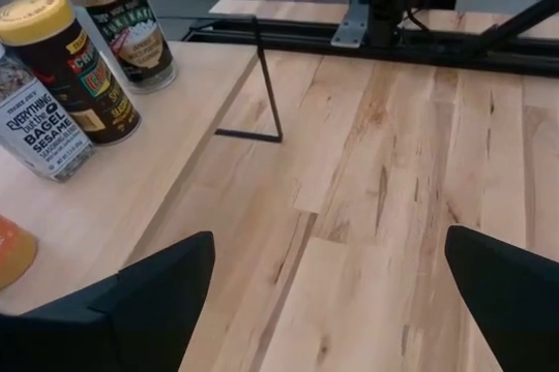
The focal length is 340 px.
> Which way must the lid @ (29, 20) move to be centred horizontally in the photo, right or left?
right
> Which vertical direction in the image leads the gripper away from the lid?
down
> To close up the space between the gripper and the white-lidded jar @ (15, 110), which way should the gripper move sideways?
left
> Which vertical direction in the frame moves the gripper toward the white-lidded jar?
up
